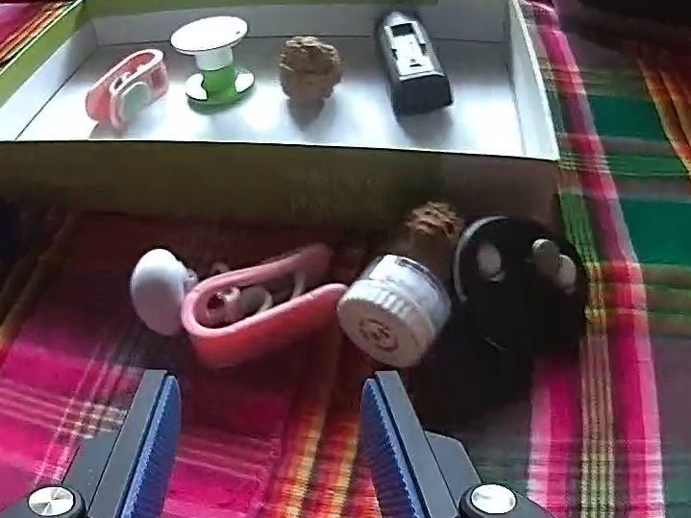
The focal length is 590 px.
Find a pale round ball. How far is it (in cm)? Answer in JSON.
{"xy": [162, 289], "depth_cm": 17.1}
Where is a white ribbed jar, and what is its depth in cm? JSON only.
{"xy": [395, 308], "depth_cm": 14.8}
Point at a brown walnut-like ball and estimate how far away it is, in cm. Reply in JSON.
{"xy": [308, 66], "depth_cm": 24.5}
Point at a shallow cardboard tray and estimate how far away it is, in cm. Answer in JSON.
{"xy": [251, 172], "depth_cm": 19.5}
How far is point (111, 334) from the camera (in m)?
0.187
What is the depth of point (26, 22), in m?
0.410
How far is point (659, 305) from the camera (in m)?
0.160
